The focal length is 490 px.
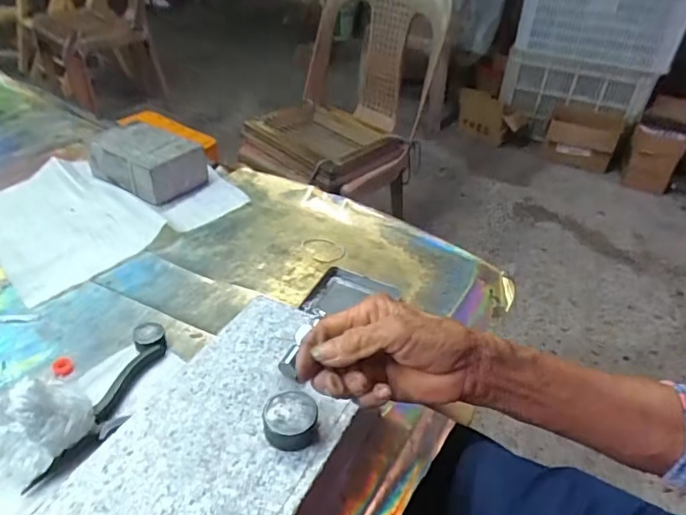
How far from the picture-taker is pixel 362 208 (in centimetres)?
72.8

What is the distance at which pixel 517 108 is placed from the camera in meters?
2.14

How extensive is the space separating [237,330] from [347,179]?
818 mm

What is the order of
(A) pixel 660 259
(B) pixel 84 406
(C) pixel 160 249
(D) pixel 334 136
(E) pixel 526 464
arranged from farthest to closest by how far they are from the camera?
(A) pixel 660 259
(D) pixel 334 136
(C) pixel 160 249
(E) pixel 526 464
(B) pixel 84 406

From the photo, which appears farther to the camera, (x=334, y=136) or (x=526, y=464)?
(x=334, y=136)

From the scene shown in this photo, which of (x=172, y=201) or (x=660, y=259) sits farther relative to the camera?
(x=660, y=259)

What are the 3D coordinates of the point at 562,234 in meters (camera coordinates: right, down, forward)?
(0.748, -0.079, 1.681)

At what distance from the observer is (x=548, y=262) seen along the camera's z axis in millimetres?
1561

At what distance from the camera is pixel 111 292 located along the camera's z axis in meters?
0.59

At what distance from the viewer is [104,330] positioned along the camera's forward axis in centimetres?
54.5

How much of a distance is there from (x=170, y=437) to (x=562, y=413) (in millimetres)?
271

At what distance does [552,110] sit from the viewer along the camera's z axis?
2126 mm

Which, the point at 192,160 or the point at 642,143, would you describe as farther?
the point at 642,143

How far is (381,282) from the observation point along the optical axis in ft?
2.00

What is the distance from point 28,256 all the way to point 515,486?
644 millimetres

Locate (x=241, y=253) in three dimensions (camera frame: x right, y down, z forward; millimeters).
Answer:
(-137, -5, 665)

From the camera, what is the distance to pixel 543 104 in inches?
84.41

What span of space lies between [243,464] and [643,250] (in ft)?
5.53

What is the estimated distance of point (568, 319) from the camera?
1353mm

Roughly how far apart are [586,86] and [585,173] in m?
0.35

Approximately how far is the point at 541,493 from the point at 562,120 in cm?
194.6

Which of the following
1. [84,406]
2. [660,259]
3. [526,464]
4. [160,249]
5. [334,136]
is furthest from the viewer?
[660,259]

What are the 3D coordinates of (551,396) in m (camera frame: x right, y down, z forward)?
(0.138, 0.092, 0.326)
